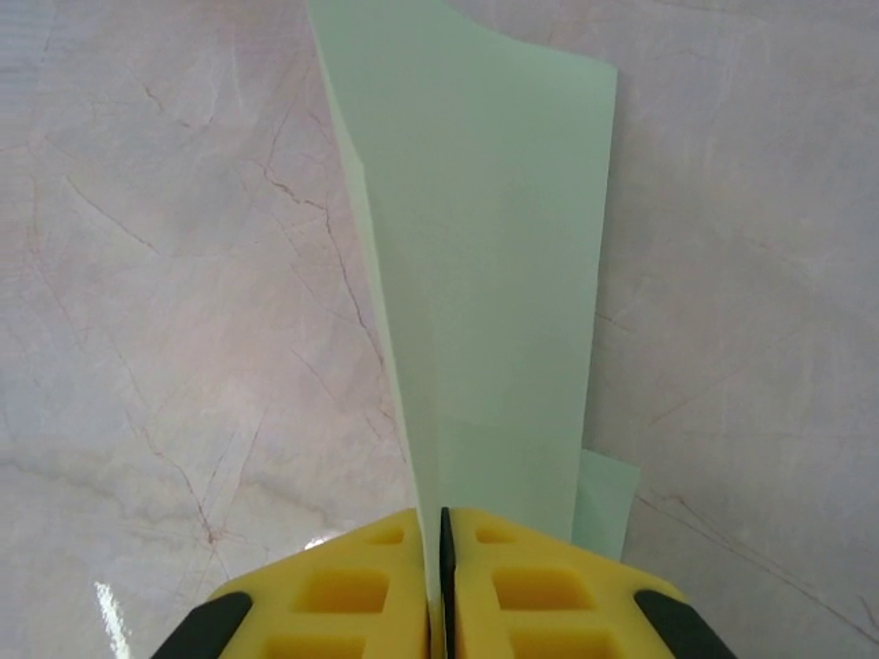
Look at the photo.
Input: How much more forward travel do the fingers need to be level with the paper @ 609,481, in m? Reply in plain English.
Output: Along where the gripper points, the separation between its tips and the paper @ 609,481 is 0.022 meters.
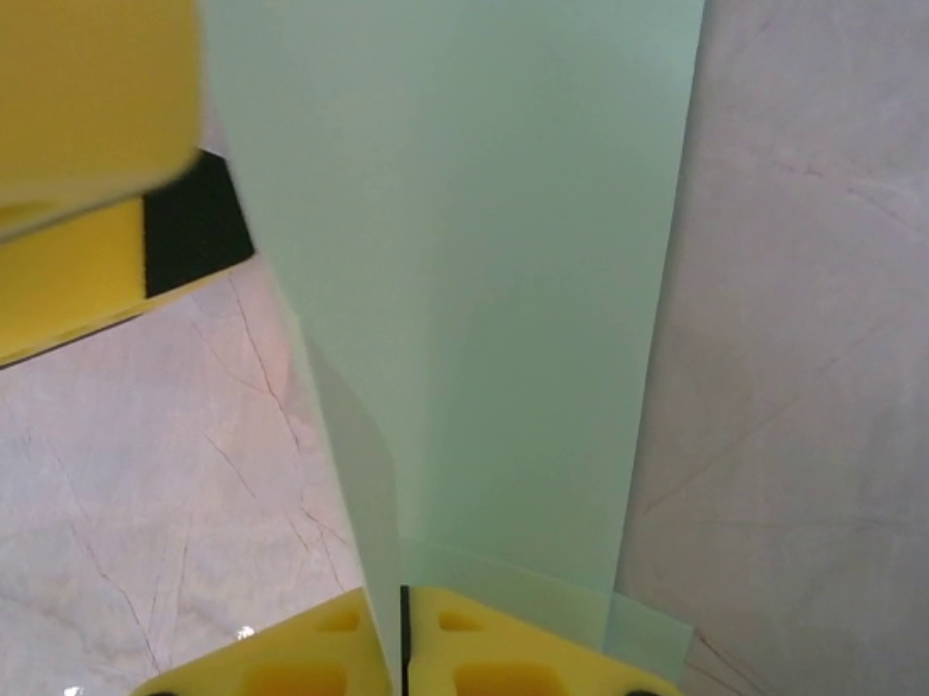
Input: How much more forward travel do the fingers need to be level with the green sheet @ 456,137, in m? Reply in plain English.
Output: Along where the gripper points, the separation between its tips and the green sheet @ 456,137 is 0.055 meters.
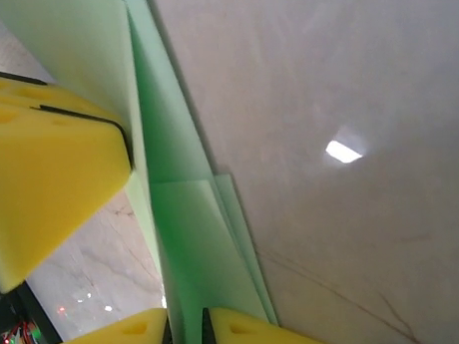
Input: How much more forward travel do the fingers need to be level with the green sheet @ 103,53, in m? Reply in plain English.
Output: Along where the gripper points, the separation between its tips and the green sheet @ 103,53 is 0.026 meters.
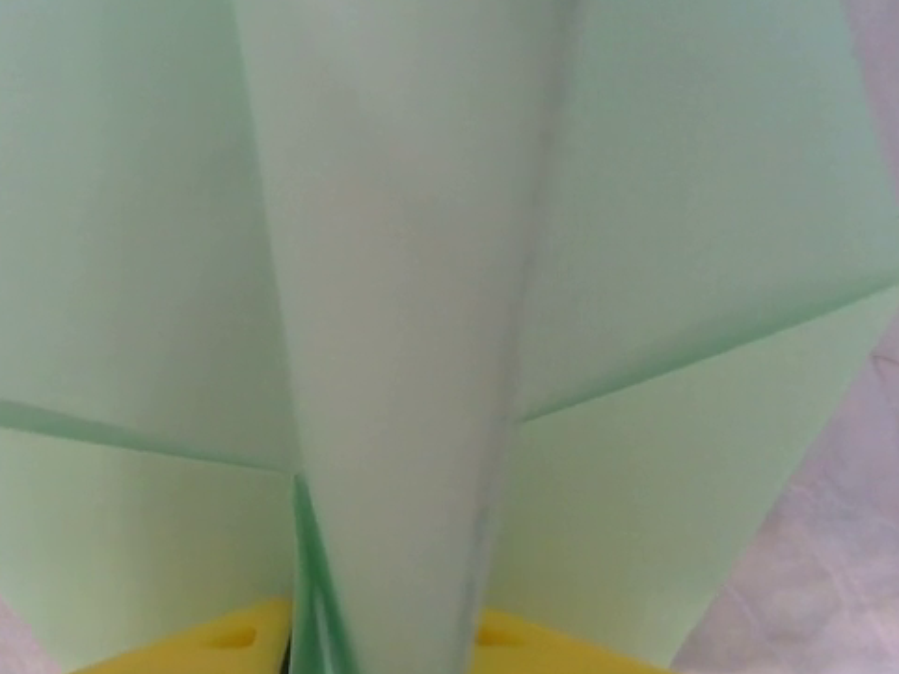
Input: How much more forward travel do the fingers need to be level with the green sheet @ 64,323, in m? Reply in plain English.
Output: Along where the gripper points, the separation between its tips and the green sheet @ 64,323 is 0.009 meters.
